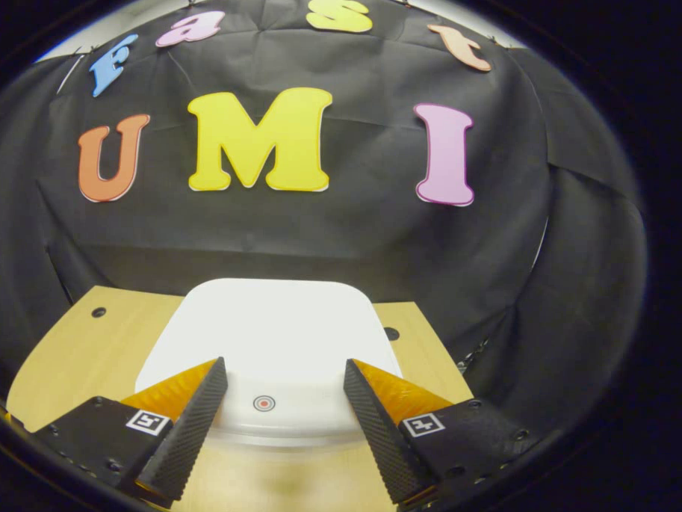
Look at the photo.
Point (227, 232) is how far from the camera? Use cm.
About 54.7 centimeters.
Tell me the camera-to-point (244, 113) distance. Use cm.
About 42.1 centimeters.
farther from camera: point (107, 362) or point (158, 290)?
Point (158, 290).
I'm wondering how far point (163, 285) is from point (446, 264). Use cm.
About 85.9 centimeters.
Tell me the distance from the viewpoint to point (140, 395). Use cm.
About 6.4 centimeters.
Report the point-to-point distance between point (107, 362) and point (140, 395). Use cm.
About 52.6 centimeters.
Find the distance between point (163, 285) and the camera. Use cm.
About 58.6 centimeters.
